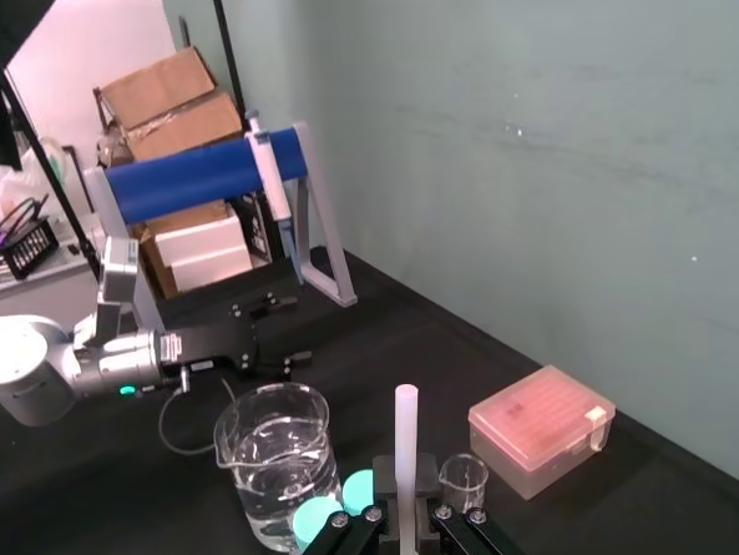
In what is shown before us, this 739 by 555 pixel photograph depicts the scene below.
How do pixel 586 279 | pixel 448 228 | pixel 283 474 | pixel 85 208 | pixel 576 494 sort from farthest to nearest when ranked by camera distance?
pixel 85 208 → pixel 448 228 → pixel 586 279 → pixel 576 494 → pixel 283 474

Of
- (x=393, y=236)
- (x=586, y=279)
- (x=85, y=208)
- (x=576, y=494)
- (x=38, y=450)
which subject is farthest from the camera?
(x=85, y=208)

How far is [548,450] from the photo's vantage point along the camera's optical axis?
42.8 cm

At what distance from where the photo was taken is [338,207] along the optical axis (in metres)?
1.57

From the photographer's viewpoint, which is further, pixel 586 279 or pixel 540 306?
pixel 540 306

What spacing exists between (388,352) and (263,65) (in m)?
1.35

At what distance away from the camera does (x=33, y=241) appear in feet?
4.16

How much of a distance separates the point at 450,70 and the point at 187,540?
87.6cm

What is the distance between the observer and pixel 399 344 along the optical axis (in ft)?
2.23

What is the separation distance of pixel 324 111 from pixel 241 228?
654 mm

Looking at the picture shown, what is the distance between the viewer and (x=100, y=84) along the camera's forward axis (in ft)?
7.62

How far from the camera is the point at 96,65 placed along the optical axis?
229.2 centimetres

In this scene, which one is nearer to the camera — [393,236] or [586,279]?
[586,279]

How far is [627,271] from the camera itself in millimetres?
773

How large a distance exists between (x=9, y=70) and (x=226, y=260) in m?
1.30

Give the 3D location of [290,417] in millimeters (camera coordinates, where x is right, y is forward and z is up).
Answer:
(-72, 445, -128)

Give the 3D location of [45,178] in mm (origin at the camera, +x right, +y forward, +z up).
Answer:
(-884, 1346, 269)

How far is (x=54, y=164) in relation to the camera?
1412 mm

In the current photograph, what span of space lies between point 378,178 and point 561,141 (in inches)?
23.04

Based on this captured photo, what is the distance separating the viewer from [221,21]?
108.5cm

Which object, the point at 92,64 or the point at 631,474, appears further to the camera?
the point at 92,64

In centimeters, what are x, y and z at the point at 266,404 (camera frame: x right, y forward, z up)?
(-9.3, 44.1, -11.5)

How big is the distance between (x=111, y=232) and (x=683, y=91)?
0.73 metres
